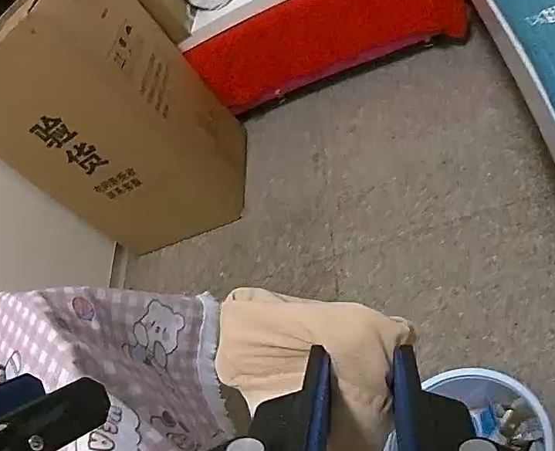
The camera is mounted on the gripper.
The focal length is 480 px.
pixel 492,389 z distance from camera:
635 mm
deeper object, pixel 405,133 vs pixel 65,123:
pixel 405,133
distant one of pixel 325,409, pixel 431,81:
pixel 431,81
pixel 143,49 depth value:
1121 mm
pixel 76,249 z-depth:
1356 mm
